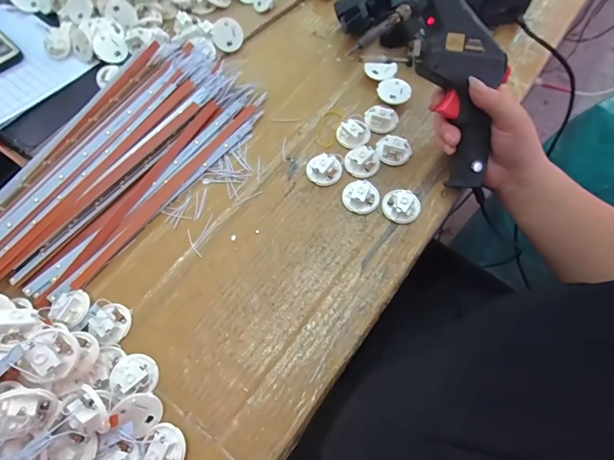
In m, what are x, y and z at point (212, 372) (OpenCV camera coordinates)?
(-0.085, 0.127, 0.325)

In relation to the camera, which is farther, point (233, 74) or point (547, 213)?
point (233, 74)

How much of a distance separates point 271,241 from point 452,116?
217 millimetres

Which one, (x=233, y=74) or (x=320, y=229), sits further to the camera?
(x=233, y=74)

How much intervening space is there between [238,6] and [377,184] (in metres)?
0.34

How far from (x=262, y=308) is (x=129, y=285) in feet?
0.45

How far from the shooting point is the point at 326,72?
18.59 inches

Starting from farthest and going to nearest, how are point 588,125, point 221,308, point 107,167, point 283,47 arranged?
1. point 588,125
2. point 283,47
3. point 107,167
4. point 221,308

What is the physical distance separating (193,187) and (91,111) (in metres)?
0.15

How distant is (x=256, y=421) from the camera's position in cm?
30.9

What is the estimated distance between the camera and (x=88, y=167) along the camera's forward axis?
386 mm

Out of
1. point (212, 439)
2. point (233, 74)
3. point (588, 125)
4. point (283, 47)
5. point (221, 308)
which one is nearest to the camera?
point (212, 439)

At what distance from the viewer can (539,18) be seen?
49.8 centimetres

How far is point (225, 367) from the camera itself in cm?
32.6

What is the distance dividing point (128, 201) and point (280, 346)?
0.728 ft

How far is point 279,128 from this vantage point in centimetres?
43.3

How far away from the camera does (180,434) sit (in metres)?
0.30

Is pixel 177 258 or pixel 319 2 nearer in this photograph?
pixel 177 258

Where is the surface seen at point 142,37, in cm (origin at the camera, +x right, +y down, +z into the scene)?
(-20.9, -24.5, 46.3)

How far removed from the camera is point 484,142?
0.36 m

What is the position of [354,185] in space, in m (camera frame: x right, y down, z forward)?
(0.051, -0.047, 0.384)

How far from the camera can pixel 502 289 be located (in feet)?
1.57

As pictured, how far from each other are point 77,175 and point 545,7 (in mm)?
634
